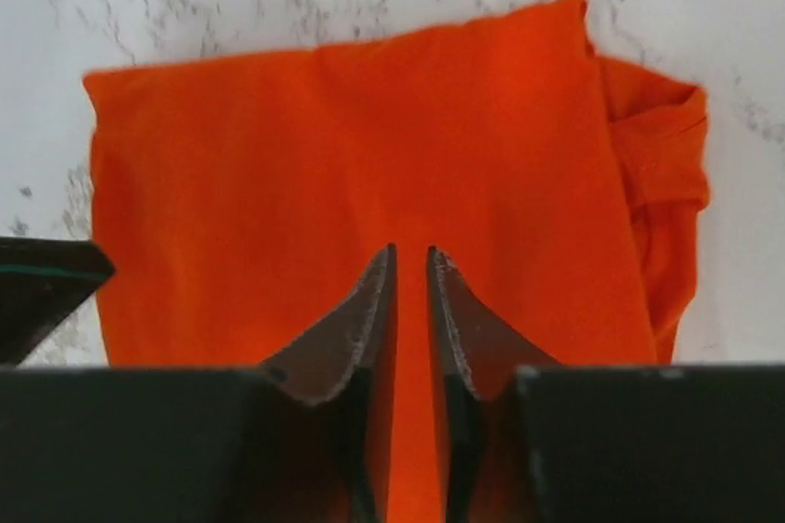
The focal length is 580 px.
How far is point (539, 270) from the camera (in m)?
0.216
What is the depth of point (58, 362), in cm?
28.7
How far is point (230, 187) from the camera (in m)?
0.238
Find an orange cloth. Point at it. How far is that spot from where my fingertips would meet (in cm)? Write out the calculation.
Where the fingertips would meet: pixel (411, 264), depth ≈ 14.9 cm
Orange cloth: pixel (255, 175), depth ≈ 23.8 cm
Ahead = object depth - fingertip depth = 23.8 - 14.9 = 8.9 cm
Right of the fingertips ≈ -6.5 cm
Down from the fingertips ≈ -2.4 cm
Straight-line distance = √(ahead² + right² + down²) = √(8.9² + (-6.5)² + (-2.4)²) = 11.3 cm
